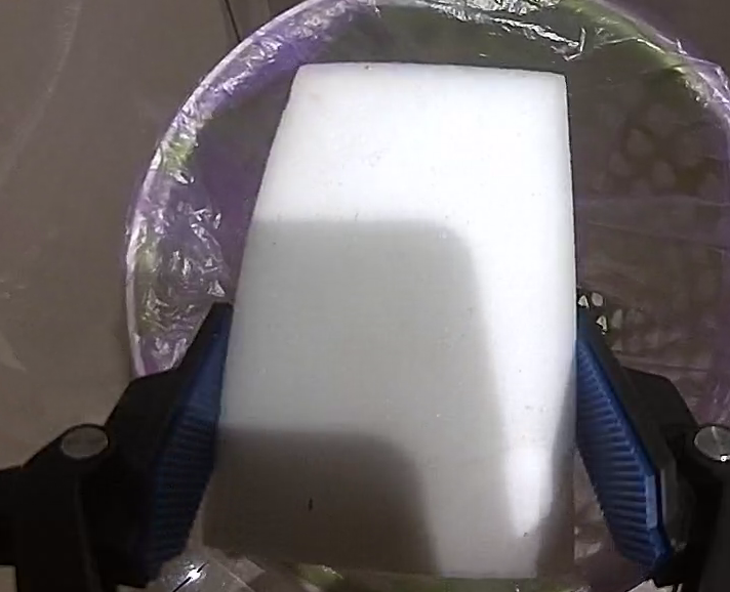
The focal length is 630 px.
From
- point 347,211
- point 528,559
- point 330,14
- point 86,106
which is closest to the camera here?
point 528,559

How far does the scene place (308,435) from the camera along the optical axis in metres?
0.103

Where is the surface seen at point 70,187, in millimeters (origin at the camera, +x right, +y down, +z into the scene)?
(-114, -37, 223)

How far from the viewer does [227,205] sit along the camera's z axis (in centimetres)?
25.4

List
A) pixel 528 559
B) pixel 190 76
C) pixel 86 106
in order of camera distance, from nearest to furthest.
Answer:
pixel 528 559, pixel 86 106, pixel 190 76

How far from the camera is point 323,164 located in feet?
0.394

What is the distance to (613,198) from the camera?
1.035 feet

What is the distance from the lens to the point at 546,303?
0.356 feet

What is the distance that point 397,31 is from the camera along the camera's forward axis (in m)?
0.249

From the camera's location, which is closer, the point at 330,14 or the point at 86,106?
the point at 86,106

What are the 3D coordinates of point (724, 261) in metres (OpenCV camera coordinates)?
(0.162, -0.009, 0.254)

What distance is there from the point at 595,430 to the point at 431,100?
0.072 metres

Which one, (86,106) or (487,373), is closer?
(487,373)

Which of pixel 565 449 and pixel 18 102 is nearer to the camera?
pixel 565 449

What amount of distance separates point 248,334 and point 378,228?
30mm

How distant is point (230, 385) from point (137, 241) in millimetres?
136

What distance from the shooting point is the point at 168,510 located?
3.18 inches

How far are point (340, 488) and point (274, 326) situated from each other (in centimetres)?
3.0

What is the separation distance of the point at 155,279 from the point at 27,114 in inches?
2.94

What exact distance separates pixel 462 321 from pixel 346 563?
0.046 metres

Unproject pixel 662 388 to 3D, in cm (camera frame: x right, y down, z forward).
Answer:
(4.7, 1.6, 9.2)

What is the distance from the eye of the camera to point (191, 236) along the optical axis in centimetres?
23.4

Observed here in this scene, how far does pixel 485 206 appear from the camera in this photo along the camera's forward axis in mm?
115
